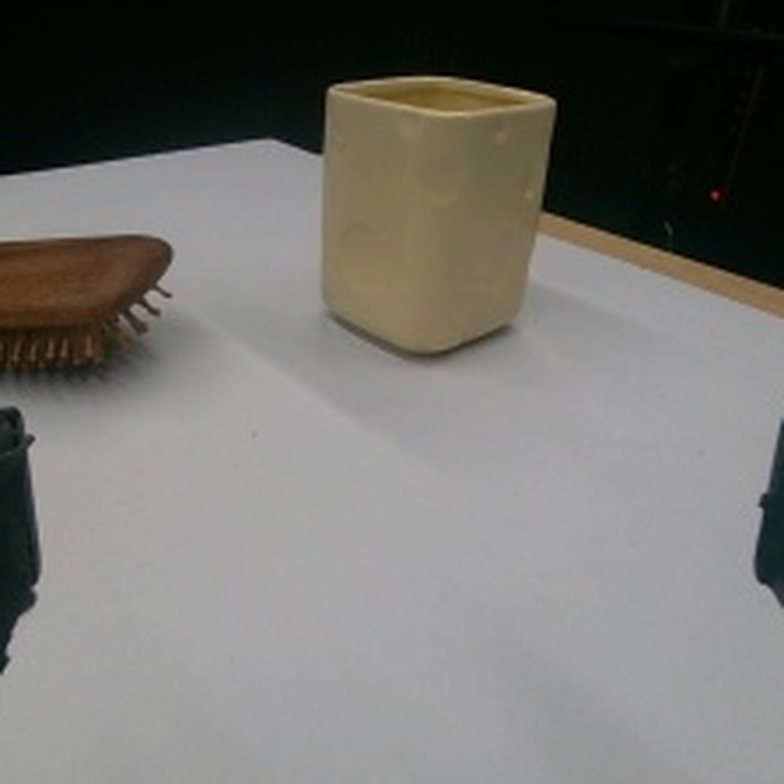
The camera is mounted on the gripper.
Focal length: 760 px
Grasp planning: width of the cup?
Answer:
0.097 m
What's the length of the vector from the cup at [435, 211] to the hairbrush at [8, 295]?
Answer:
0.176 m
